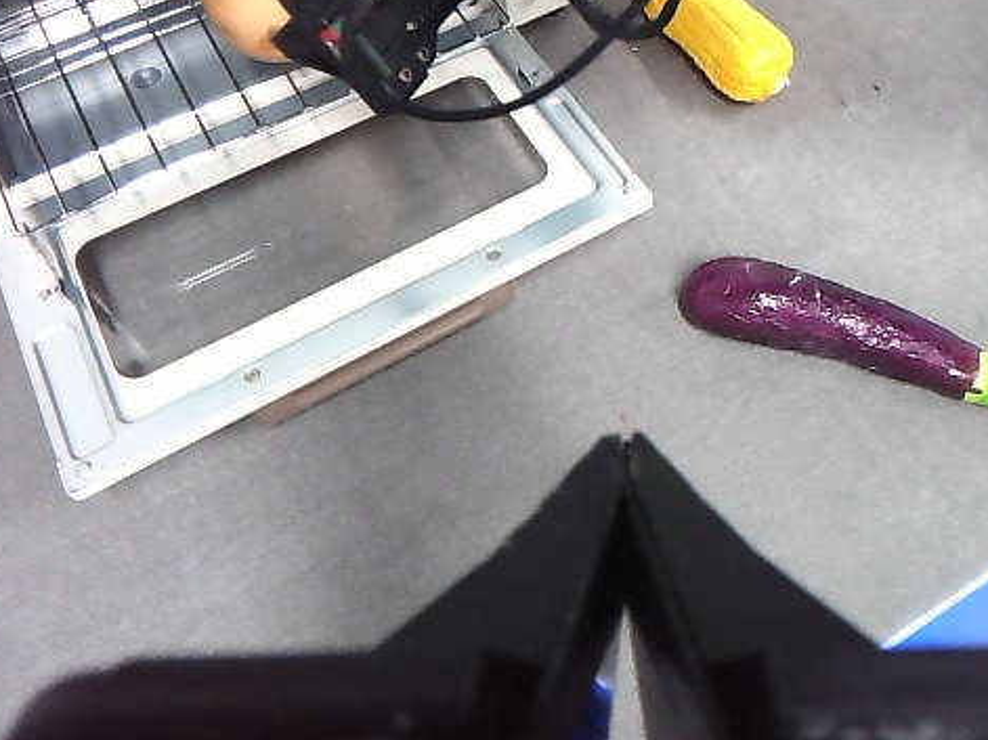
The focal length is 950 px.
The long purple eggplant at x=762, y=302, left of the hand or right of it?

right

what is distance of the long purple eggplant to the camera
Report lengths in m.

0.465

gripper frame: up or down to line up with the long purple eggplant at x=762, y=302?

down

